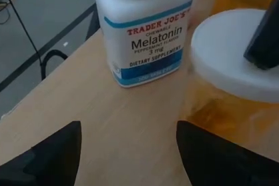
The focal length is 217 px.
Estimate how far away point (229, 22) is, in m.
0.08
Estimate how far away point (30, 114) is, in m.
0.14
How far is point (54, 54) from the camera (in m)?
1.25
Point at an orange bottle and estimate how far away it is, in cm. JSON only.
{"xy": [242, 106], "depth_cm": 7.6}
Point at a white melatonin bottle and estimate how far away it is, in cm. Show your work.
Pixel: (145, 28)
Endpoints: (101, 29), (186, 29)
Apparent size = 186 - 101 = 85 px
Real size: about 4.8 cm
Distance from the camera = focal length * real size / apparent size = 217 * 4.8 / 85 = 12.3 cm
